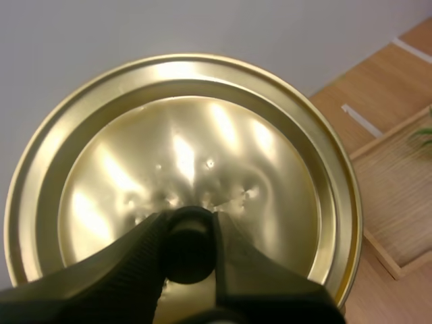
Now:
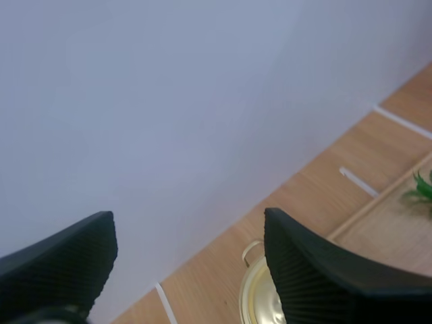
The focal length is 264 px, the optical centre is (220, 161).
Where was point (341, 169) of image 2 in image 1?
[344, 106]
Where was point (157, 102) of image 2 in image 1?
out of view
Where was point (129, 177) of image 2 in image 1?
[74, 58]
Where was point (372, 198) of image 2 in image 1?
[375, 137]
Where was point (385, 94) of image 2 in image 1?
[411, 22]
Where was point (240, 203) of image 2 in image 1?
hidden
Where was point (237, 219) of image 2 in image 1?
hidden
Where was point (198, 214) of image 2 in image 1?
hidden
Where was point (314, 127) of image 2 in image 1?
[319, 48]
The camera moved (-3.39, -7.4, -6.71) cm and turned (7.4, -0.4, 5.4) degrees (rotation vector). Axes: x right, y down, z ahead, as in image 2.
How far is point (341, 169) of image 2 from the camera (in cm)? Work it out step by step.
In image 1: (344, 106)
Lens distortion: small
With the camera's turn undone = (344, 106) rotated by (-7.4, 0.4, -5.4) degrees = (340, 129)
Parallax in y = 129 - 169 = -40 px
Pixels from centre = 129 - 161 = -32 px
Depth = (focal length * move down - pixels from centre * move ahead) / parallax = (264 * (-7.4) - (-32) * (-6.71)) / (-40) = (-1953.6 - 214.72) / (-40) = -2168.32 / (-40) = 54.2 cm
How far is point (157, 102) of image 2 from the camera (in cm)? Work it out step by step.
In image 1: out of view, so can't triangulate
Estimated depth ~ 29.5 cm
